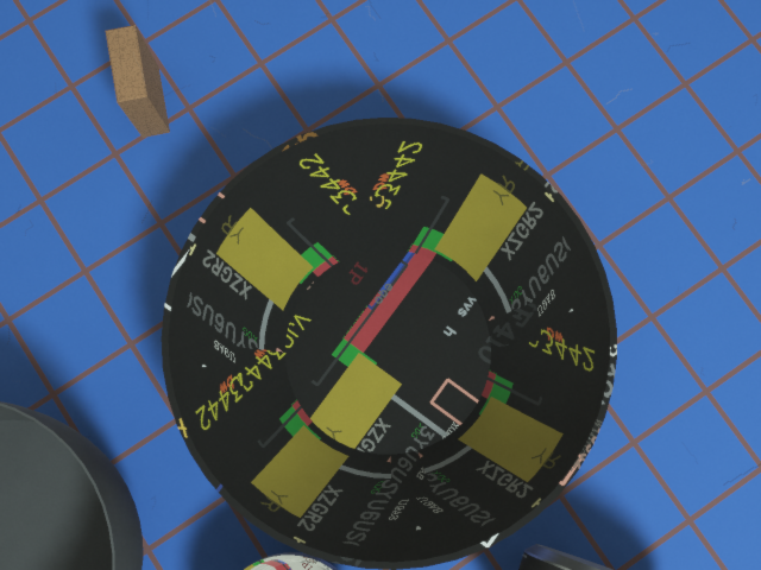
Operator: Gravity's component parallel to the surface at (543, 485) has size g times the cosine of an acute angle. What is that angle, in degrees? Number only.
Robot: 29
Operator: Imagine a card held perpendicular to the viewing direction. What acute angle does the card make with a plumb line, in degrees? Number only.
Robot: 79
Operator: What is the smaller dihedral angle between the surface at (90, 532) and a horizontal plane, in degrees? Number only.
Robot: 0
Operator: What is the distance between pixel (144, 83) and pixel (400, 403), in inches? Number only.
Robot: 7.9
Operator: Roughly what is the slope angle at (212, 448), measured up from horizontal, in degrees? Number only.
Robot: 59
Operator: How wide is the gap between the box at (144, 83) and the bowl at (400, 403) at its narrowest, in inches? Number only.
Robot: 2.6
